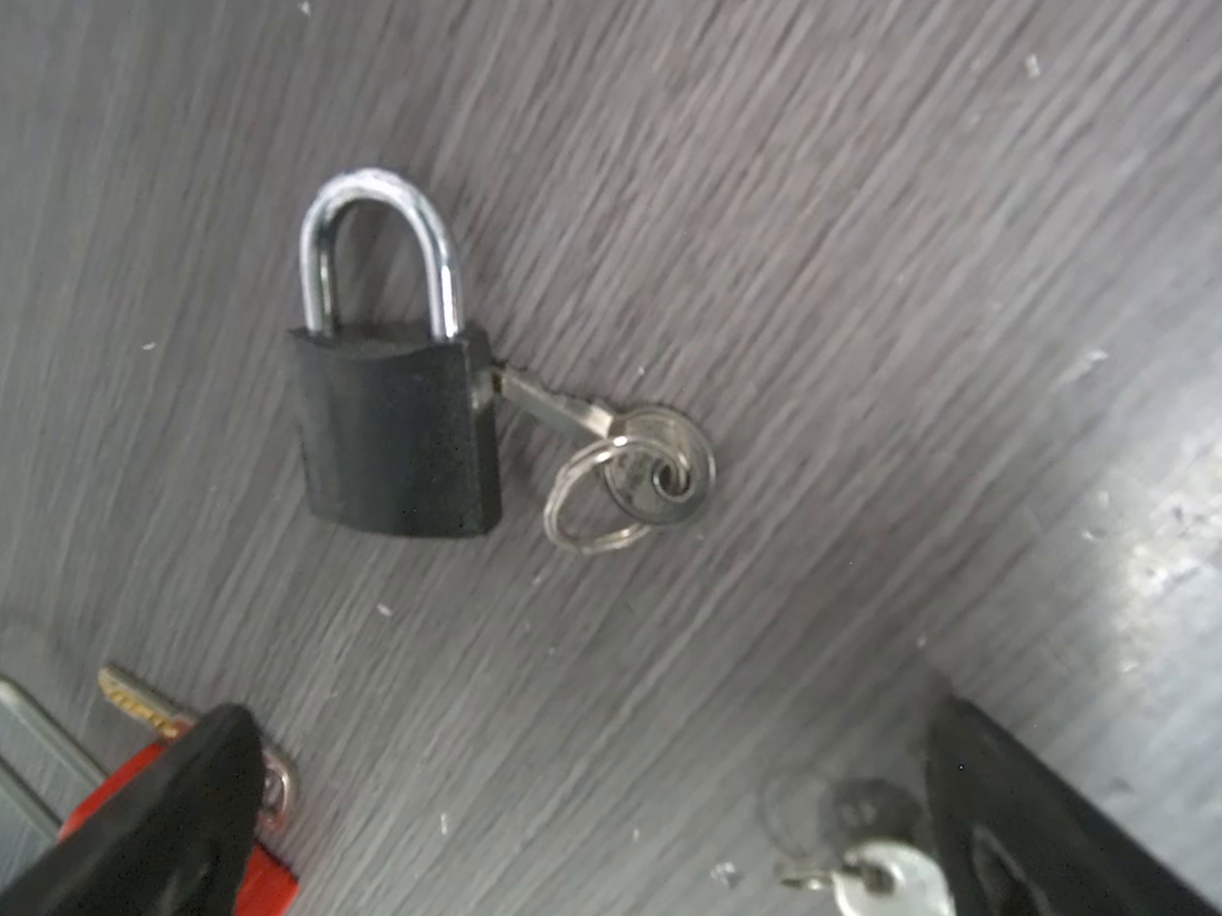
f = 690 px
To centre the shackle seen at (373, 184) in the photo, should the camera be panned left or right?
left

Swinging the camera to the right, is the black padlock lost from view later or earlier than the middle of the current shot?
earlier

